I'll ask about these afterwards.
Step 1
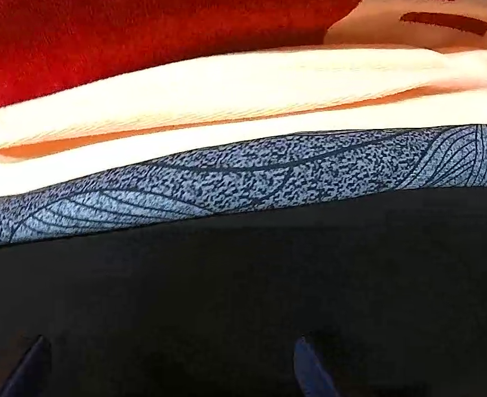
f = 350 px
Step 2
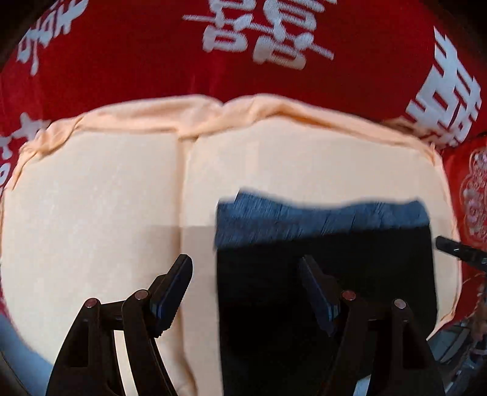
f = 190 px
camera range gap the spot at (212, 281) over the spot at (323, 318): 0.125 metres
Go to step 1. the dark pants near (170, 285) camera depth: 0.138 metres
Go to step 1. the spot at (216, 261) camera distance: 0.143 metres
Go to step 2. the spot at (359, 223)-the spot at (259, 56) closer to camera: the spot at (359, 223)
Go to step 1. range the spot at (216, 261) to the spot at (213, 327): 0.028 metres
